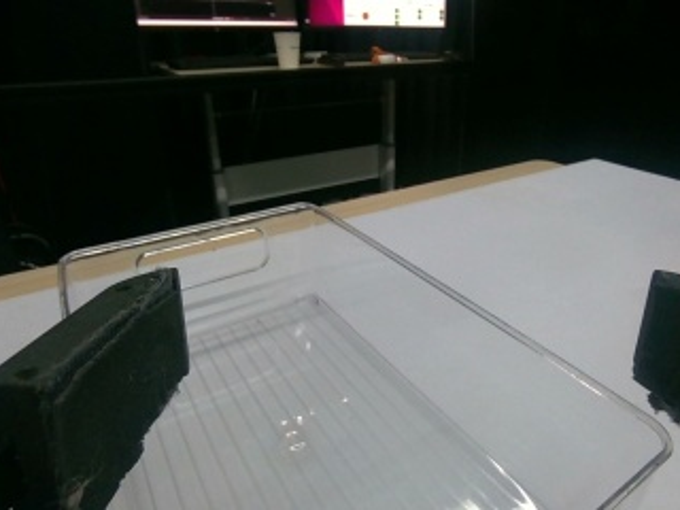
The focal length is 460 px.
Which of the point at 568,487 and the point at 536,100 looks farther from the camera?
the point at 536,100

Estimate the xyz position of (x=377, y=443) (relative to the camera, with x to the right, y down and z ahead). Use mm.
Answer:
(20, 98, 239)

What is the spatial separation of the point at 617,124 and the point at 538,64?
12.50 inches

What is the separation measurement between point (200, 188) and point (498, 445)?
169.1cm

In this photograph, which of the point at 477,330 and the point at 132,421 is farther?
the point at 477,330

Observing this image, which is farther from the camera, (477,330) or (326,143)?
(326,143)

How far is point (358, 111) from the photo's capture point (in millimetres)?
2011

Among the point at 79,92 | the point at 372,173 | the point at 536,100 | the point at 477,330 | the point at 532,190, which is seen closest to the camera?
the point at 477,330

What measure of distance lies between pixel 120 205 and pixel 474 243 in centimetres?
126.5

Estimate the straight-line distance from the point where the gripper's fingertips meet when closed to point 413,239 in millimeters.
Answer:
354

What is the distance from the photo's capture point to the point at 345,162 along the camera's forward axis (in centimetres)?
205.9

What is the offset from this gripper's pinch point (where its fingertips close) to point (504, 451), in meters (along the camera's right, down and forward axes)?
(0.068, 0.094, 0.119)

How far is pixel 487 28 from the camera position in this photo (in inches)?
51.53

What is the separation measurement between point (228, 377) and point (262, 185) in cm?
168.0

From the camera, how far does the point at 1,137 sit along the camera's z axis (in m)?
1.47

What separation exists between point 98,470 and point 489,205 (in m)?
0.53

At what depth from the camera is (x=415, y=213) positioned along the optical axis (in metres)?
0.52

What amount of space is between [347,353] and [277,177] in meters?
1.69

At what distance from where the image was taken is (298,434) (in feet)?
0.81

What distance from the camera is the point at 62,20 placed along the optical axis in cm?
121.4

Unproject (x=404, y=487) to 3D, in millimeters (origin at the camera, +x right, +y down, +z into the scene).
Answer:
(31, 110, 215)

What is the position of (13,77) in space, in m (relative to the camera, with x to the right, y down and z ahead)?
(-0.854, -0.466, 1.260)

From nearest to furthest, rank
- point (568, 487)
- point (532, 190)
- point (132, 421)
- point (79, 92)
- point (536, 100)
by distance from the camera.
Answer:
point (132, 421), point (568, 487), point (532, 190), point (79, 92), point (536, 100)

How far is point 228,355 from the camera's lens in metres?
0.31

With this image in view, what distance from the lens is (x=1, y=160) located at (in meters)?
1.50

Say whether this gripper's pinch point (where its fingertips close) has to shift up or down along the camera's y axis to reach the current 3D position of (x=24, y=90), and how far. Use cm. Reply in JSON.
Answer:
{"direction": "up", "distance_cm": 31.6}

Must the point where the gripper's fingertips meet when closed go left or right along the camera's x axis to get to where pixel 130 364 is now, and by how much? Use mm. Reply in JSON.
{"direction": "left", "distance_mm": 48}
